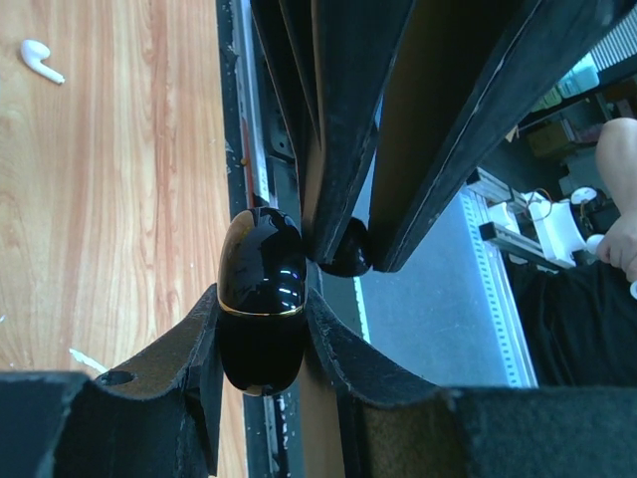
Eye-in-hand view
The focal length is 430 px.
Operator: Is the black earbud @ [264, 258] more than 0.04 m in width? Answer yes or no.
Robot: No
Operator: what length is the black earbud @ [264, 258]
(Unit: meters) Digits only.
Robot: 0.049
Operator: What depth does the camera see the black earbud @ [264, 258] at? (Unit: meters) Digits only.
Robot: 0.106
